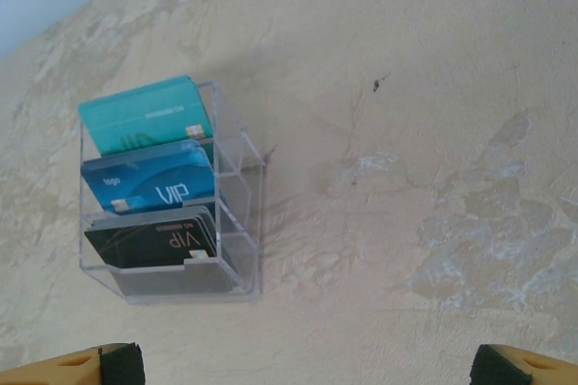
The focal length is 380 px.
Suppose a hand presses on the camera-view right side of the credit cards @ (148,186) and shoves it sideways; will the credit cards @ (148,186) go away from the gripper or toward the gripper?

Away from the gripper

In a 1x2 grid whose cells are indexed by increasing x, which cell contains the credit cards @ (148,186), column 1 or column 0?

Column 0

